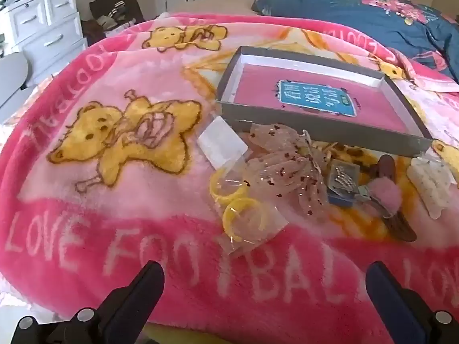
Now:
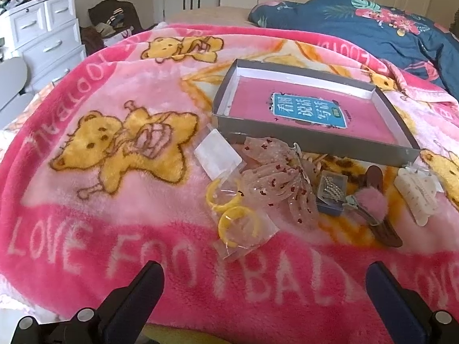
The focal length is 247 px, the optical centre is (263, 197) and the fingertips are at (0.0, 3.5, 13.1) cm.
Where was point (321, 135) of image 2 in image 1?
[330, 122]
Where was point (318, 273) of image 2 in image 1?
[329, 270]
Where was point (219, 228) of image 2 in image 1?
[223, 221]
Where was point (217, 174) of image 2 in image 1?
[222, 164]
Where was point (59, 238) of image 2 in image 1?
[55, 234]
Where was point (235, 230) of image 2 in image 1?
[241, 223]
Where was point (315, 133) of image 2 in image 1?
[324, 121]
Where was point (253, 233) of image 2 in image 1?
[260, 227]
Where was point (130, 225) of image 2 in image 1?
[130, 219]
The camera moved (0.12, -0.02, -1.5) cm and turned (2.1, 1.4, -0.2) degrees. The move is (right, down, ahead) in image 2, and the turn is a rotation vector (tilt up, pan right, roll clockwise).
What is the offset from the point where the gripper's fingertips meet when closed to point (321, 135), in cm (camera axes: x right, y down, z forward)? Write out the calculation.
Same point in image 1: (330, 122)
Lens distortion: small
With the camera's turn undone = (330, 122) rotated by (-2.1, -1.4, 0.2) degrees = (323, 132)
Parallax in y = 132 - 135 = -3 px, too small to triangulate
Estimated depth ≈ 29.9 cm
Right of the camera ≈ 7.3 cm
Down from the camera ≈ -7.9 cm
Offset = (right, down, depth) - fingertips = (7.3, -7.9, 29.9) - (0.0, 3.5, 13.1) = (7.3, -11.4, 16.8) cm
Is that point where the fingertips would close? no
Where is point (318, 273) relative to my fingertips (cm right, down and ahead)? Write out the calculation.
Same point in image 1: (329, 270)
Lens distortion: small
With the camera's turn undone = (329, 270) rotated by (-2.1, -1.4, 0.2) degrees = (323, 280)
Parallax in y = 280 - 273 = 7 px, too small to triangulate
Estimated depth ≈ 19.9 cm
Right of the camera ≈ 4.7 cm
Down from the camera ≈ 6.5 cm
Offset = (right, down, depth) - fingertips = (4.7, 6.5, 19.9) - (0.0, 3.5, 13.1) = (4.7, 3.0, 6.8) cm
Is that point where the fingertips would close? no
